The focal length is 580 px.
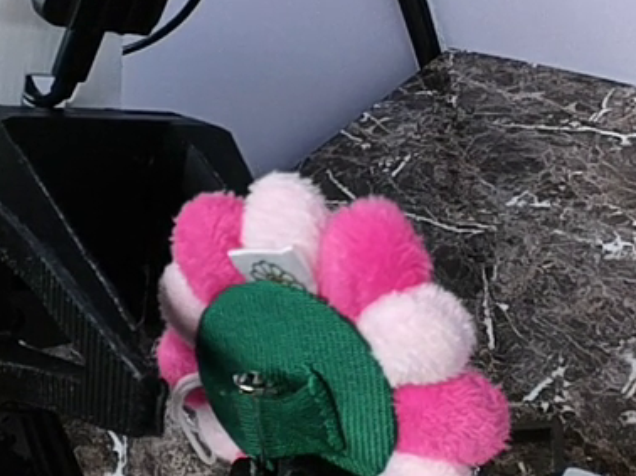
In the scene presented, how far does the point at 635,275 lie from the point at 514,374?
0.435ft

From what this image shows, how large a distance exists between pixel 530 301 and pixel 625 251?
0.10 meters

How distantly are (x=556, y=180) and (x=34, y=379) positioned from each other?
52.8cm

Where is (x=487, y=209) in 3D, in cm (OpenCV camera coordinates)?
(16.3, -2.6, 54.0)

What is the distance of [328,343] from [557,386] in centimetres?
35.5

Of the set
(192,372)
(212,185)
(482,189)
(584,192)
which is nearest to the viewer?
(192,372)

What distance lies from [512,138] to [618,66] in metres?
0.17

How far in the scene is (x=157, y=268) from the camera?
17.3 cm

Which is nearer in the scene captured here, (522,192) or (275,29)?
(522,192)

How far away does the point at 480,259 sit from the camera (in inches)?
19.66

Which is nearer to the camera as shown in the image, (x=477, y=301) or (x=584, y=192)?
(x=477, y=301)

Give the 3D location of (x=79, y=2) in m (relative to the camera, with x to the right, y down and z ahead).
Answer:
(-0.056, -0.056, 0.120)

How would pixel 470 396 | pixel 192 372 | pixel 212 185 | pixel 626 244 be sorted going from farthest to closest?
pixel 626 244
pixel 212 185
pixel 192 372
pixel 470 396

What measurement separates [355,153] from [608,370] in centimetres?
40.9

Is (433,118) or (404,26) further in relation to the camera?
(404,26)

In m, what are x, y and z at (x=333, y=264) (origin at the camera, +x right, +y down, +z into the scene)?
(0.002, 0.004, 0.084)

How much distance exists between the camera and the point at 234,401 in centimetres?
9.7

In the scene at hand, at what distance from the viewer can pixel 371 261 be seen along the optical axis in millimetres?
82

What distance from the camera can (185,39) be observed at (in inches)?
24.66

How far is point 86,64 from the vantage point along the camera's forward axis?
143 millimetres

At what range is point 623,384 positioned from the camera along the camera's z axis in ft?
1.19

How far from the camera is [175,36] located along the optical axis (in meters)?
0.62

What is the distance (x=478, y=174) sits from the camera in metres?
0.58
